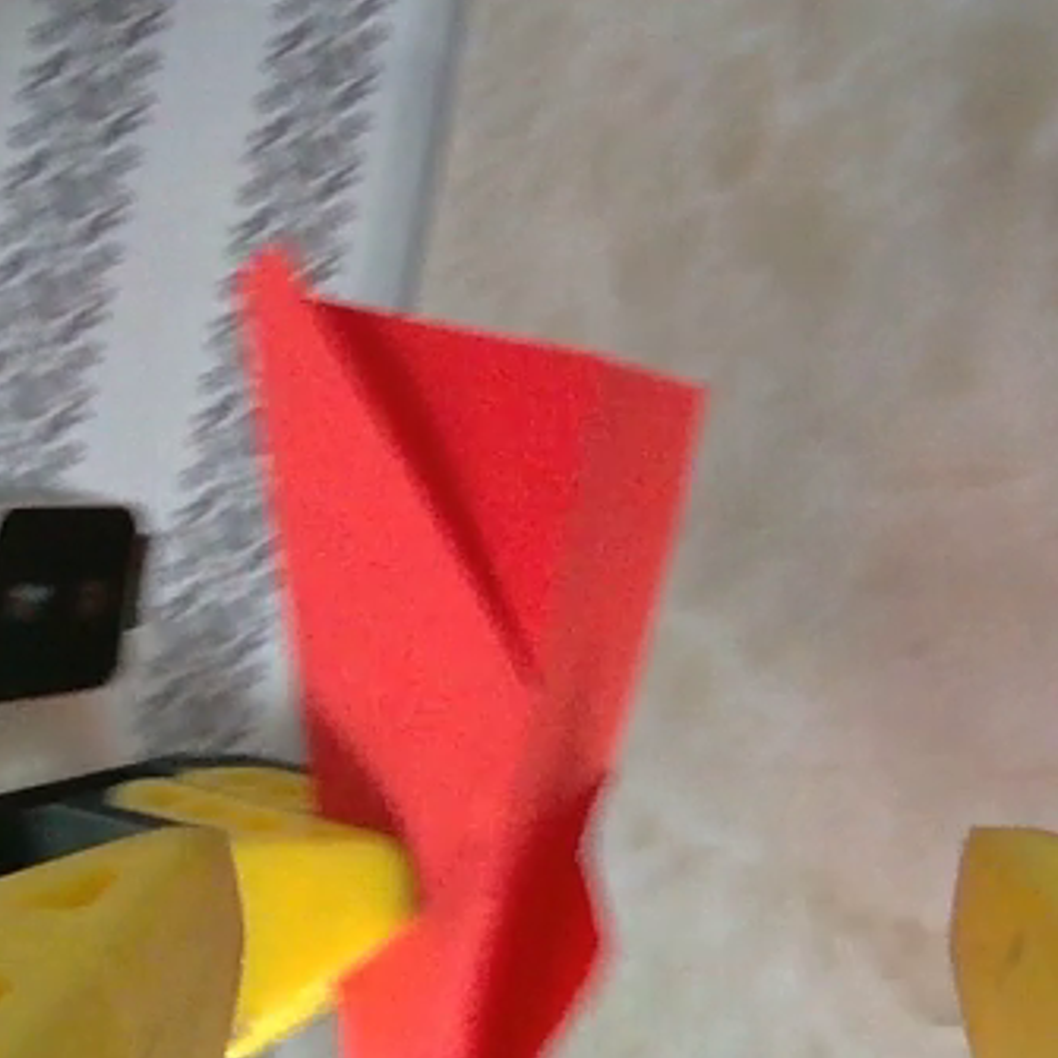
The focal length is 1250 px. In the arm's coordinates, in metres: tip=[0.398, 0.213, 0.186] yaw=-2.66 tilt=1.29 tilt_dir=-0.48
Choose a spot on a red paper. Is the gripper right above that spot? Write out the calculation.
Red paper: at (475, 487)
Where the gripper would land: right of the image
Gap right in the image ≈ -0.104 m
Gap up in the image ≈ 0.079 m
Image right, in the arm's axes = (cos(yaw), sin(yaw)) = (cos(-2.66), sin(-2.66)) = (-0.886, -0.463)
Image up, in the arm's axes = (-sin(yaw), cos(yaw)) = (0.463, -0.886)
Move = gap right × image right + gap up × image up = -0.104 × (-0.886, -0.463) + 0.079 × (0.463, -0.886) = (0.129, -0.022) m
New position = tip + move = (0.398, 0.213) + (0.129, -0.022) = (0.527, 0.191) m
Distance to move = √(0.129² + (-0.022)²) = 0.131 m
Lined up (within 0.02 m)? 0.131 ≥ 0.02, so no
